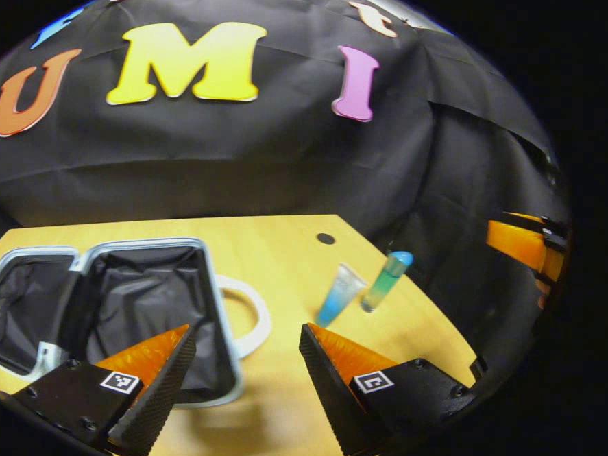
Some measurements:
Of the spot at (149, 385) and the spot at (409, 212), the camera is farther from the spot at (409, 212).
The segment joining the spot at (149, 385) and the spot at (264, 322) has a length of 208 millimetres.
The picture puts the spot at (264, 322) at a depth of 246 millimetres.
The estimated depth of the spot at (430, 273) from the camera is 736 millimetres.
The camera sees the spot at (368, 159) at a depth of 646 millimetres.
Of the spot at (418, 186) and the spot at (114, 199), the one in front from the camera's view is the spot at (114, 199).
